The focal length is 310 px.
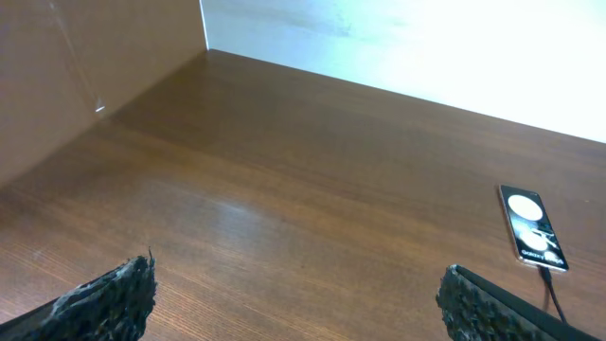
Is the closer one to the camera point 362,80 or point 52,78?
point 52,78

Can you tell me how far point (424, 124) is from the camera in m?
0.721

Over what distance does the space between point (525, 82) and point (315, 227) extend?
2.028 feet

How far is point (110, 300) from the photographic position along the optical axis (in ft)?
0.243

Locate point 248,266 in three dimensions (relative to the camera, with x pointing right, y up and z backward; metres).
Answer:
(-0.075, -0.131, -0.424)

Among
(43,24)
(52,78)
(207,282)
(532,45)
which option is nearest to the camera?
(207,282)

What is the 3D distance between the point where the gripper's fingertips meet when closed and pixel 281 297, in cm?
32.9

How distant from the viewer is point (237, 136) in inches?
24.56

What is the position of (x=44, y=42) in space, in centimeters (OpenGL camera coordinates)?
(-41.5, 20.7, -48.9)

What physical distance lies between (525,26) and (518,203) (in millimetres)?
377

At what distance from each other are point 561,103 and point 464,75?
0.746 ft

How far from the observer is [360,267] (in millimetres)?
439

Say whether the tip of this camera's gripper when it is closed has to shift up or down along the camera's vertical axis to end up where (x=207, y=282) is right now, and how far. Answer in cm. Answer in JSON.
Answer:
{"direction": "down", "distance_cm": 11.2}

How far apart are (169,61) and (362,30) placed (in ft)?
1.584

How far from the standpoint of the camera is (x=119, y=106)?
657 mm

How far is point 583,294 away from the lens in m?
0.442

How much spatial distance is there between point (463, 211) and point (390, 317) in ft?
0.824

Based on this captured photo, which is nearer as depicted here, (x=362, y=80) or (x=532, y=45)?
(x=532, y=45)

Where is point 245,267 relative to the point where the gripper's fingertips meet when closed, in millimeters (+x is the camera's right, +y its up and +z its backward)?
(-78, -99, -327)

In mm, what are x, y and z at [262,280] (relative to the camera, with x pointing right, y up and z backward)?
(-54, -147, -411)

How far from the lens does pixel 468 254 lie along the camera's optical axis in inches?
18.57

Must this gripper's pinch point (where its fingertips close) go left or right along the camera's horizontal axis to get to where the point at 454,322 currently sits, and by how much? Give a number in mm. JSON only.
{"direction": "right", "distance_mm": 47}

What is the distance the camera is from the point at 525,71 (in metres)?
0.692

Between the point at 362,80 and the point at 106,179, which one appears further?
the point at 362,80

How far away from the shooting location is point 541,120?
0.748 meters

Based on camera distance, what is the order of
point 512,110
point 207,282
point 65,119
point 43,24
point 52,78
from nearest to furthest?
point 207,282, point 43,24, point 52,78, point 65,119, point 512,110

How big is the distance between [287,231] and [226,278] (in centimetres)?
11.2
